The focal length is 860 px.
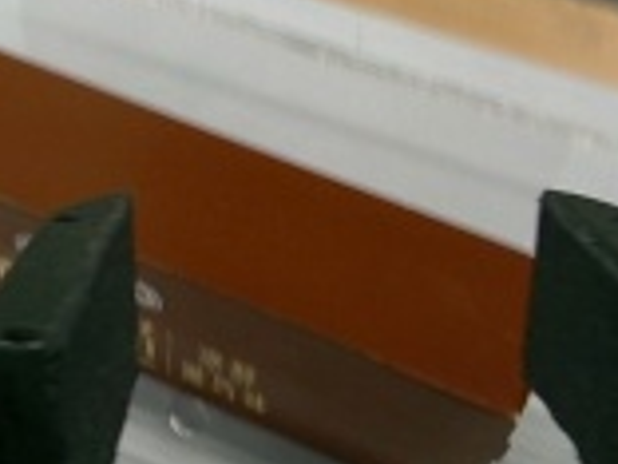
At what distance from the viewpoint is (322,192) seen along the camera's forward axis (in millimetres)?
225

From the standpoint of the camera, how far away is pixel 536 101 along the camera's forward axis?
0.353 meters

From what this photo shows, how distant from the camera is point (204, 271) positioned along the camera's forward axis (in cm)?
20.3

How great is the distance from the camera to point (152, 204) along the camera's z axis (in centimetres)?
21.5

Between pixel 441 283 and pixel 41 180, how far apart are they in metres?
0.102

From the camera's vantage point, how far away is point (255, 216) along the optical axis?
0.713 feet

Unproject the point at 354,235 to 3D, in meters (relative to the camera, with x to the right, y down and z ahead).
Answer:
(0.011, 0.001, 0.217)

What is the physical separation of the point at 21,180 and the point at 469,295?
0.374ft

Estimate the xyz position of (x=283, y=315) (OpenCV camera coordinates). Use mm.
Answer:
(-6, 19, 199)

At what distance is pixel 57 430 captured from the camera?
7.1 cm

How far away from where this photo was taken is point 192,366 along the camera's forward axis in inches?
8.90

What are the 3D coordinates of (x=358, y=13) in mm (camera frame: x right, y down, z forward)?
(21, -94, 370)

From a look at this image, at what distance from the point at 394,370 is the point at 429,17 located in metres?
0.251

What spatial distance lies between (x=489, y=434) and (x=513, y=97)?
18.7cm

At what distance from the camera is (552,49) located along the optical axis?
40.2 cm

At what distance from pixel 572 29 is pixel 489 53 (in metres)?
0.073

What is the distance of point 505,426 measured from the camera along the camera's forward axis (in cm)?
19.3
